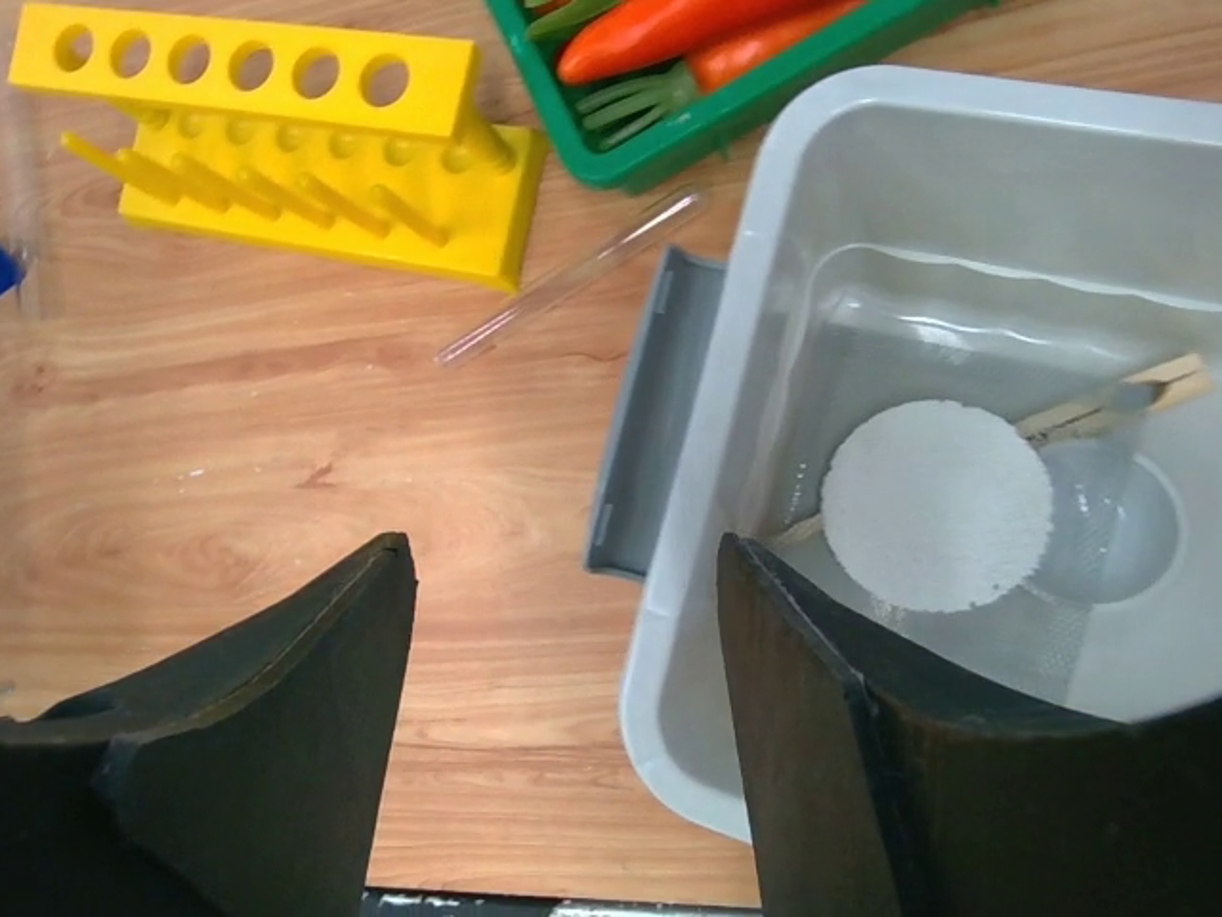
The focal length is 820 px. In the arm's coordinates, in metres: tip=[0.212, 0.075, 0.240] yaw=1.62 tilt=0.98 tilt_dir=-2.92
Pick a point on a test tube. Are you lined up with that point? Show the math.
Test tube: at (659, 220)
Going straight down, the gripper lands at: (638, 539)
Gap right in the picture ~ -0.009 m, ignoring height (the point only appears right of the landing spot because of the viewpoint)
Gap up in the picture ~ 0.145 m
Picture right, in the arm's axes = (cos(yaw), sin(yaw)) = (cos(1.62), sin(1.62)) = (-0.049, 0.999)
Picture up, in the arm's axes = (-sin(yaw), cos(yaw)) = (-0.999, -0.049)
Move = gap right * picture right + gap up * picture up = -0.009 * (-0.049, 0.999) + 0.145 * (-0.999, -0.049) = (-0.144, -0.016) m
New position = tip + move = (0.212, 0.075) + (-0.144, -0.016) = (0.068, 0.059) m
Distance to move = sqrt((-0.144)**2 + (-0.016)**2) = 0.145 m
Lined up (within 0.02 m)? 0.145 >= 0.02, so no
